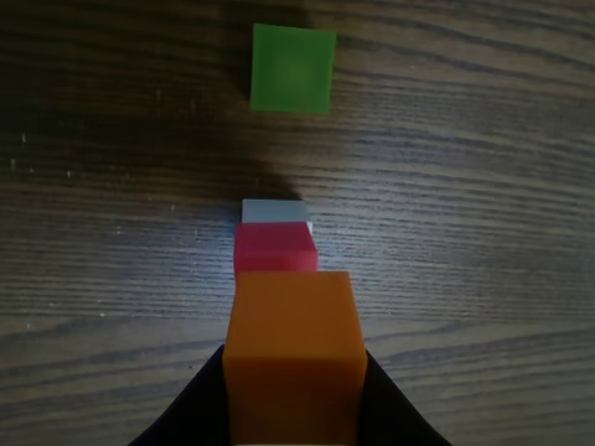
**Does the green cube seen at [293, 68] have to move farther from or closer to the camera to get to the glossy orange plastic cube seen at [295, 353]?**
Closer.

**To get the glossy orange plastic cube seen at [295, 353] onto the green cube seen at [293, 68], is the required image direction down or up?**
Up.

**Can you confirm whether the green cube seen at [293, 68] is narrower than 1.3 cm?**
No.

